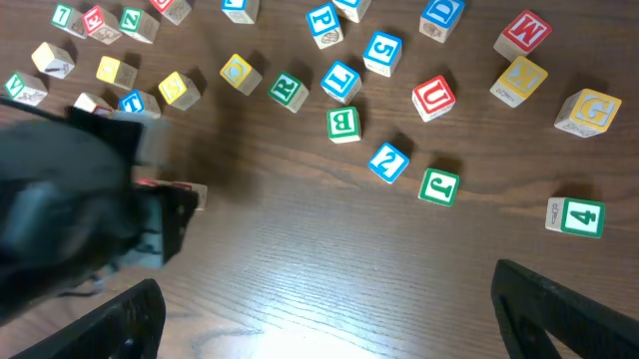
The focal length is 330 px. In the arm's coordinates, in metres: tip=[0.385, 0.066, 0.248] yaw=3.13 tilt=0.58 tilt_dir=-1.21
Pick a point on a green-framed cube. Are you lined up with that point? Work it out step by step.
Green-framed cube: pixel (440, 183)
Where the gripper would land: (374, 237)
Gap right in the picture ≈ 0.064 m
Gap up in the picture ≈ 0.053 m
Picture right, in the arm's axes = (cos(yaw), sin(yaw)) = (cos(3.13), sin(3.13)) = (-1.000, 0.012)
Picture up, in the arm's axes = (-sin(yaw), cos(yaw)) = (-0.012, -1.000)
Move = gap right × picture right + gap up × picture up = 0.064 × (-1.000, 0.012) + 0.053 × (-0.012, -1.000) = (-0.065, -0.052) m
Target = tip + move = (0.385, 0.066) + (-0.065, -0.052) = (0.320, 0.014) m
Length of the move = √((-0.065)² + (-0.052)²) = 0.083 m
Lined up (within 0.02 m)? 0.083 ≥ 0.02, so no
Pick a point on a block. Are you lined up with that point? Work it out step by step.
Block: pixel (526, 31)
Where the gripper would land: (374, 237)
Gap right in the picture ≈ 0.142 m
Gap up in the picture ≈ 0.190 m
Picture right, in the arm's axes = (cos(yaw), sin(yaw)) = (cos(3.13), sin(3.13)) = (-1.000, 0.012)
Picture up, in the arm's axes = (-sin(yaw), cos(yaw)) = (-0.012, -1.000)
Move = gap right × picture right + gap up × picture up = 0.142 × (-1.000, 0.012) + 0.190 × (-0.012, -1.000) = (-0.144, -0.188) m
Target = tip + move = (0.385, 0.066) + (-0.144, -0.188) = (0.241, -0.122) m
Length of the move = √((-0.144)² + (-0.188)²) = 0.237 m
Lined up (within 0.02 m)? 0.237 ≥ 0.02, so no
